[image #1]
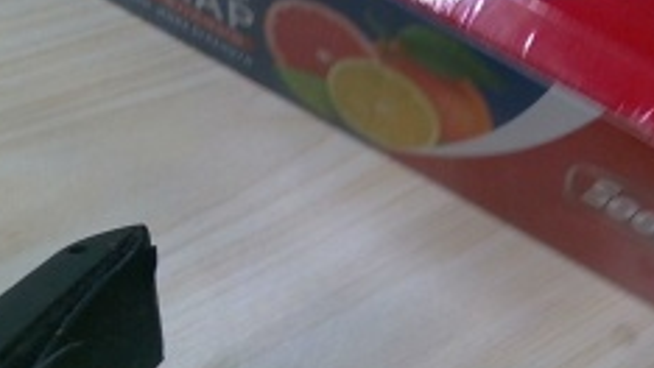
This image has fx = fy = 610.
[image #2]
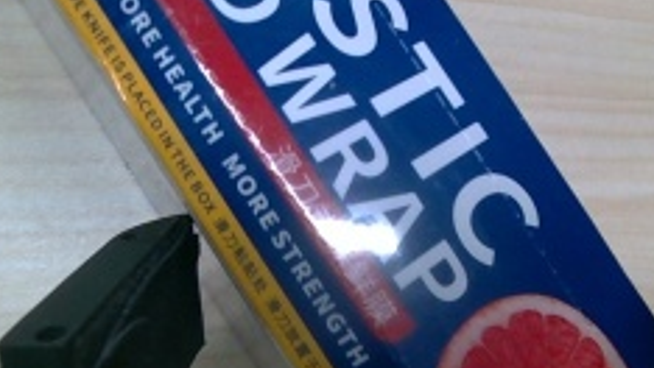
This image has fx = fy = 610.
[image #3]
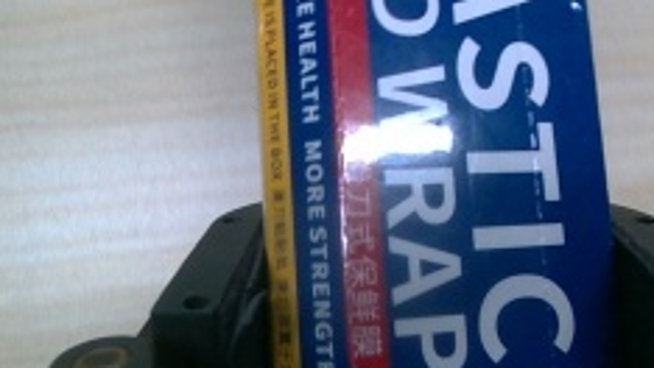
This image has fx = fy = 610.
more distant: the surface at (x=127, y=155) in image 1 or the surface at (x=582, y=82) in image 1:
The surface at (x=127, y=155) in image 1
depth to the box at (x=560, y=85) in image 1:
117mm
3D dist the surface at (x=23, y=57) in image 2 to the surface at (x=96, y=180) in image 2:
31mm
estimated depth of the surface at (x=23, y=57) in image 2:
134mm
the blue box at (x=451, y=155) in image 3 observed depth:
81mm
